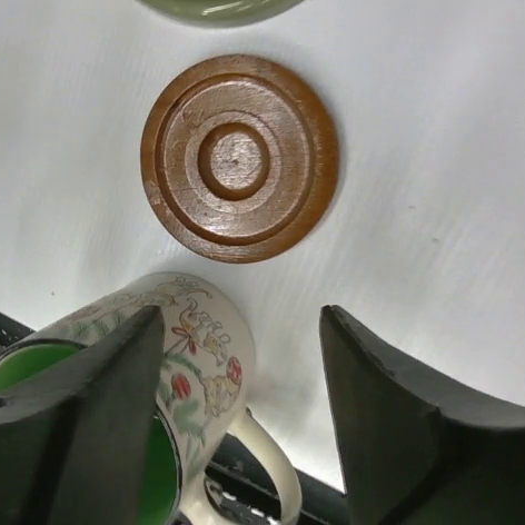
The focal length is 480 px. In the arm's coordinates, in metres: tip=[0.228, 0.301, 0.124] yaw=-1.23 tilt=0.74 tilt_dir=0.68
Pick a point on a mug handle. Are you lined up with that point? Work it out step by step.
Mug handle: at (246, 429)
Where the gripper would land if lowered vertically: (306, 247)
Error right in the image ≈ -0.024 m
Error up in the image ≈ -0.094 m
Image right, in the arm's axes = (cos(yaw), sin(yaw)) = (cos(-1.23), sin(-1.23)) = (0.334, -0.942)
Image up, in the arm's axes = (-sin(yaw), cos(yaw)) = (0.942, 0.334)
Move = error right · image right + error up · image up = -0.024 · (0.334, -0.942) + (-0.094) · (0.942, 0.334) = (-0.097, -0.009) m
Target = tip + move = (0.228, 0.301) + (-0.097, -0.009) = (0.131, 0.292) m
Distance to move = √((-0.097)² + (-0.009)²) = 0.097 m
Lined up (within 0.02 m)? 0.097 ≥ 0.02, so no
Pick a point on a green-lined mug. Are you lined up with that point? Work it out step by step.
Green-lined mug: at (207, 372)
Where the gripper would land if lowered vertically: (306, 247)
Error right in the image ≈ -0.033 m
Error up in the image ≈ -0.049 m
Image right, in the arm's axes = (cos(yaw), sin(yaw)) = (cos(-1.23), sin(-1.23)) = (0.334, -0.942)
Image up, in the arm's axes = (-sin(yaw), cos(yaw)) = (0.942, 0.334)
Move = error right · image right + error up · image up = -0.033 · (0.334, -0.942) + (-0.049) · (0.942, 0.334) = (-0.057, 0.015) m
Target = tip + move = (0.228, 0.301) + (-0.057, 0.015) = (0.171, 0.316) m
Distance to move = √((-0.057)² + 0.015²) = 0.059 m
Lined up (within 0.02 m)? 0.059 ≥ 0.02, so no
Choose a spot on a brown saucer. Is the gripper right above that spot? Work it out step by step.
Brown saucer: at (239, 157)
Where the gripper would land if lowered vertically: (306, 247)
Error right in the image ≈ -0.036 m
Error up in the image ≈ 0.048 m
Image right, in the arm's axes = (cos(yaw), sin(yaw)) = (cos(-1.23), sin(-1.23)) = (0.334, -0.942)
Image up, in the arm's axes = (-sin(yaw), cos(yaw)) = (0.942, 0.334)
Move = error right · image right + error up · image up = -0.036 · (0.334, -0.942) + 0.048 · (0.942, 0.334) = (0.033, 0.050) m
Target = tip + move = (0.228, 0.301) + (0.033, 0.050) = (0.261, 0.351) m
Distance to move = √(0.033² + 0.050²) = 0.060 m
Lined up (within 0.02 m)? 0.060 ≥ 0.02, so no
